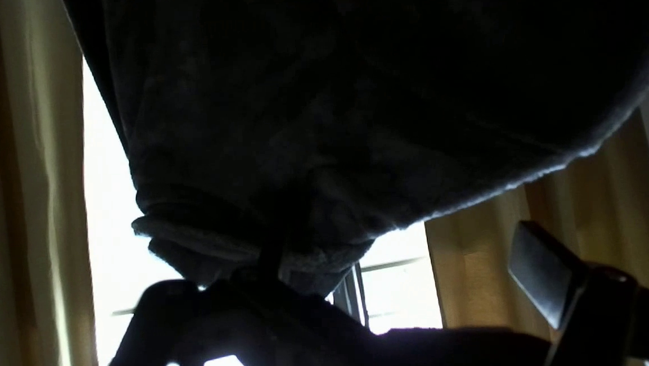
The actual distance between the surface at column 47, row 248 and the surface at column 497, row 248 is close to 111.5 cm.
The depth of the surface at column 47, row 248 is 97.8 cm.
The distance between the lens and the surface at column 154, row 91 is 30.4 cm.
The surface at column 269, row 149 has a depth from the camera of 22.9 cm.
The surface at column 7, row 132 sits 103.2 cm from the camera.
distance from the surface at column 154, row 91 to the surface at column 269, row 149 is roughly 13.0 cm
